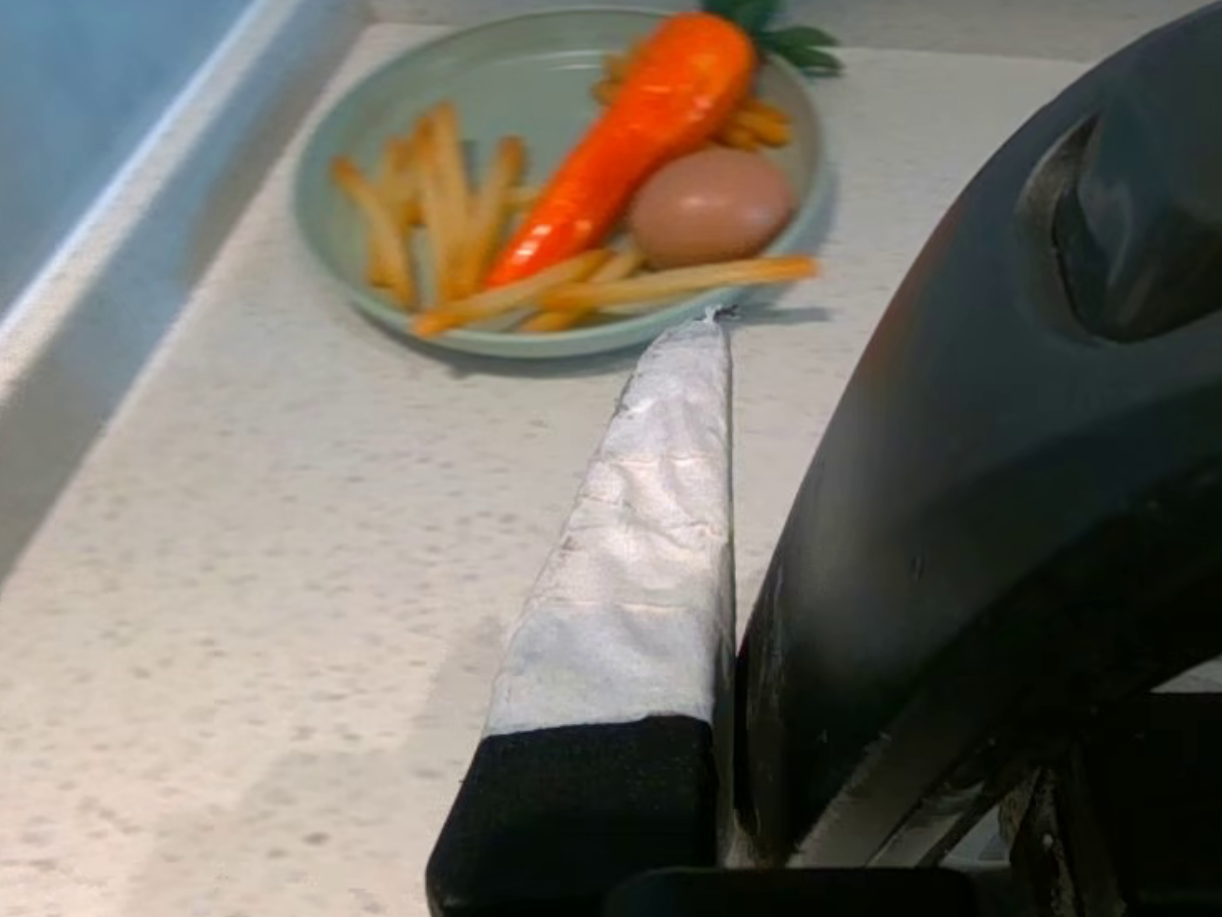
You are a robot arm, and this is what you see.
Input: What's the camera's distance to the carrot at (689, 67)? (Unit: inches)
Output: That's 15.8 inches.
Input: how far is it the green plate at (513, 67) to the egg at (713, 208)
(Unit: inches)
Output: Approximately 6.1 inches.
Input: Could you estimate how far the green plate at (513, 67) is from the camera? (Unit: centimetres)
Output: Its depth is about 46.5 centimetres.
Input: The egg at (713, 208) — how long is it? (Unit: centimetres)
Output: It measures roughly 5.8 centimetres.
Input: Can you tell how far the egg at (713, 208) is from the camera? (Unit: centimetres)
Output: It's roughly 36.7 centimetres from the lens.
